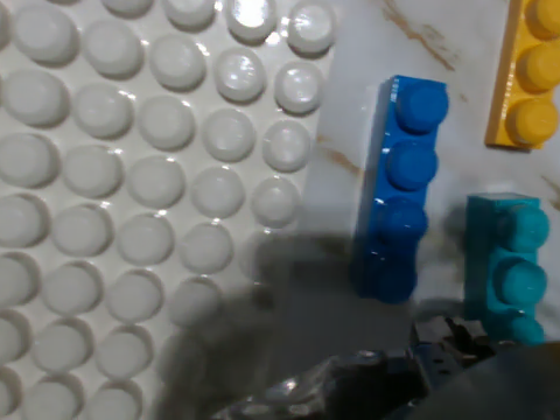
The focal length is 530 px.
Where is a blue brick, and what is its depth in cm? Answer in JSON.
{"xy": [413, 99], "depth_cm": 27.2}
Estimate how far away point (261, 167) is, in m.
0.295
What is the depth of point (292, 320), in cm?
33.5
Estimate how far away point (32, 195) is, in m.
0.275
